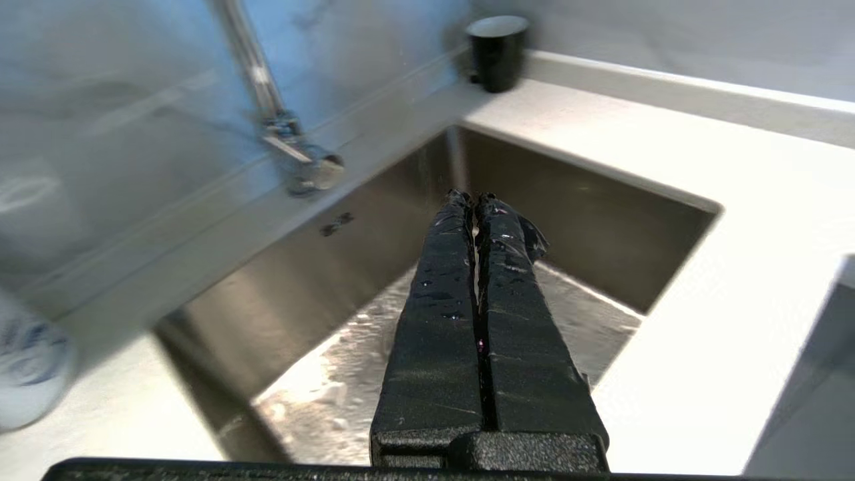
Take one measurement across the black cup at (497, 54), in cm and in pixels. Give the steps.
True size: about 8.2 cm
Edges: (472, 59), (524, 49)
Size in pixels = sqrt((524 - 472)^2 + (59 - 49)^2) = 53 px
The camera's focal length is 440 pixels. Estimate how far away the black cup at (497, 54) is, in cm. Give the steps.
Distance from the camera = focal length * true size / size in pixels = 440 * 8.2 / 53 = 68.1 cm
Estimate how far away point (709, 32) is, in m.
0.534
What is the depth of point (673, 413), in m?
0.316
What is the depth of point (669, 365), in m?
0.341
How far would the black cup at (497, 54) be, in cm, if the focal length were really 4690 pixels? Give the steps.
Distance from the camera = focal length * true size / size in pixels = 4690 * 8.2 / 53 = 725.6 cm
